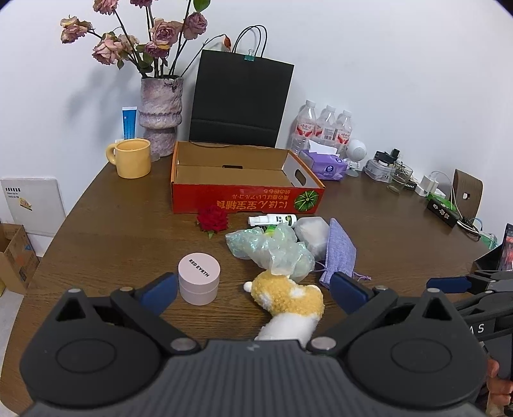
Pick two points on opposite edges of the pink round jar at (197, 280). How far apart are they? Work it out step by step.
Real span: about 7.3 cm
Edges: (194, 305), (201, 252)
Span in the image = sqrt((201 - 194)^2 + (305 - 252)^2) = 53 px
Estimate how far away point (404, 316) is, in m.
0.078
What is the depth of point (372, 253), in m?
0.476
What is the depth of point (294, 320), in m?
0.261
